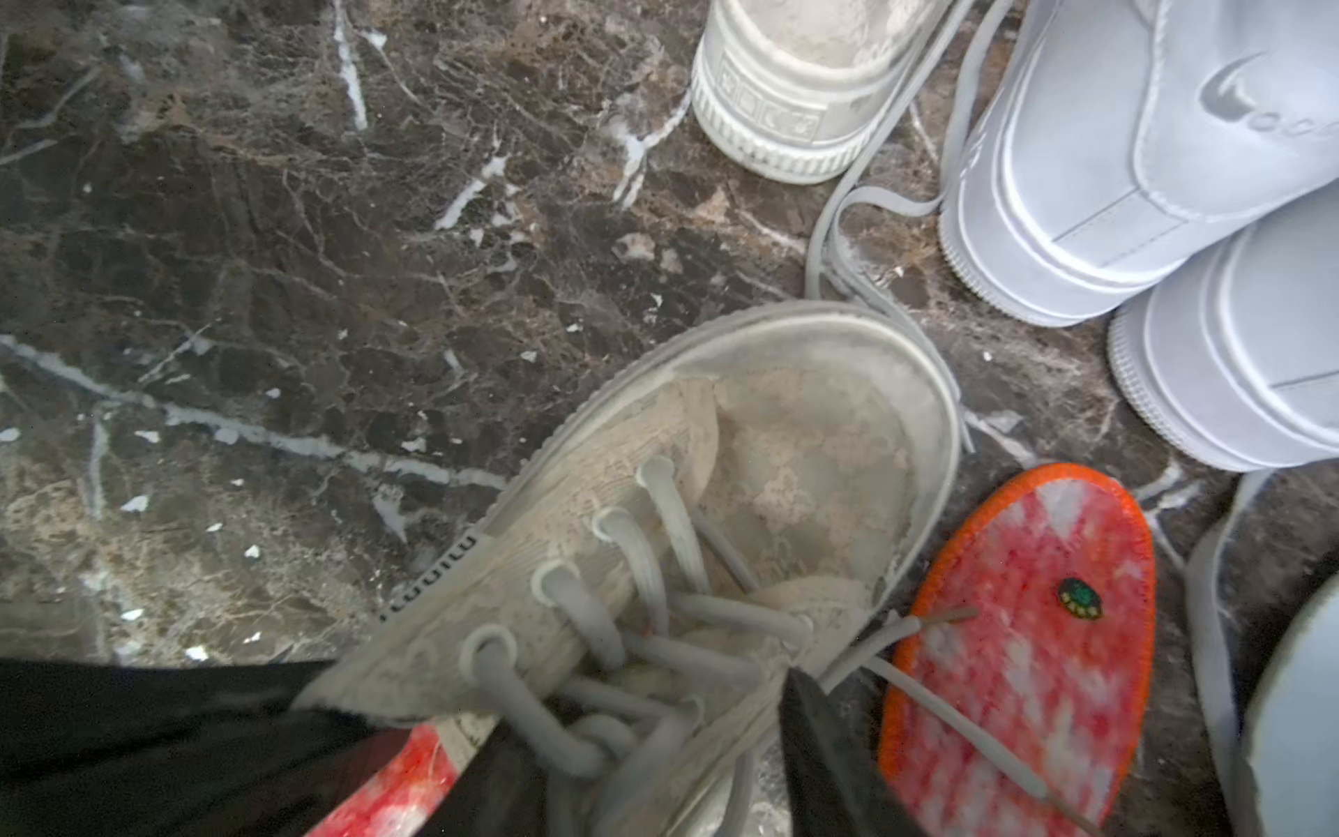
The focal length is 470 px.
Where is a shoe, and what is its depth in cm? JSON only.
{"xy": [797, 65], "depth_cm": 15.3}
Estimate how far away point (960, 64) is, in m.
0.210
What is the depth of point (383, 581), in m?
0.164
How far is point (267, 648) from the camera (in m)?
0.159
